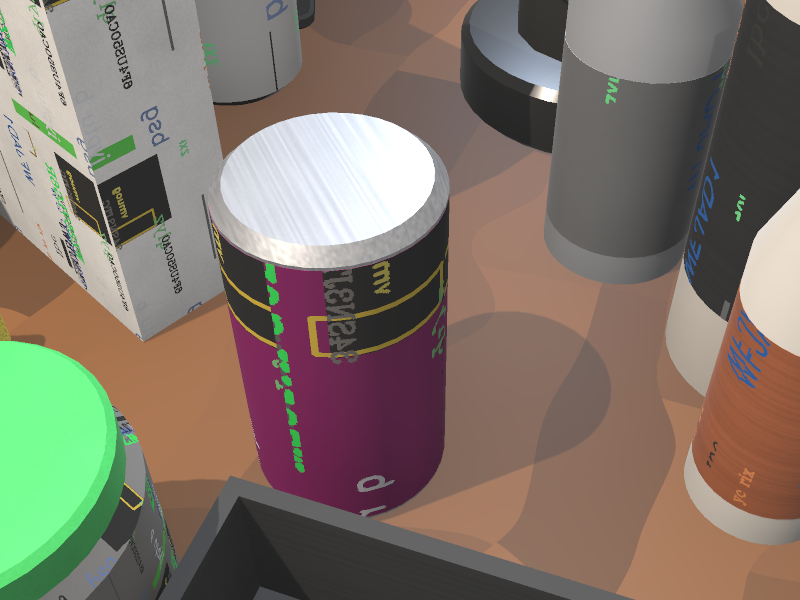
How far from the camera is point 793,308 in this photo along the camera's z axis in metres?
0.26

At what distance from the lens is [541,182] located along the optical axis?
461 mm

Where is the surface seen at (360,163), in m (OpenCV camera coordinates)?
(-0.011, -0.037, 0.274)

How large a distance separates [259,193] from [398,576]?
4.43 inches

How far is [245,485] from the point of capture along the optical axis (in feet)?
0.93

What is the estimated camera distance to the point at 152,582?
26.3cm

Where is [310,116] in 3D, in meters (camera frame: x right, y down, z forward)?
(-0.026, -0.053, 0.290)

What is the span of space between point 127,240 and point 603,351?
0.18m

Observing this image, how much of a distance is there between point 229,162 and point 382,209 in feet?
0.15

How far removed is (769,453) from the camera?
0.29 meters

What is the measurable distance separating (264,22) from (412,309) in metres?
0.26

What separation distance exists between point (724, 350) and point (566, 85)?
125 mm

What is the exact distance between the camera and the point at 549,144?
1.537 feet

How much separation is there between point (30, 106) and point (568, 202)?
0.669ft

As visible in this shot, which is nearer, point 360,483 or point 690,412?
point 360,483

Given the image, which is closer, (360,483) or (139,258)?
(360,483)

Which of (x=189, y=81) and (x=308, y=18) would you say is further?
(x=308, y=18)

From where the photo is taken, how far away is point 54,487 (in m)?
0.23

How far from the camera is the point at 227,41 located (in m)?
0.48

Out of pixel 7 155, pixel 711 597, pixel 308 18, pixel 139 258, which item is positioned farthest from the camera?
pixel 308 18

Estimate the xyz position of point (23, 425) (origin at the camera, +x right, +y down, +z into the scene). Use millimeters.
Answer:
(-92, 31, 245)

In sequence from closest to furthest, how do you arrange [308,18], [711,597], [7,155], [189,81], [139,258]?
1. [711,597]
2. [189,81]
3. [139,258]
4. [7,155]
5. [308,18]

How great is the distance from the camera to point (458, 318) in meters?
0.40
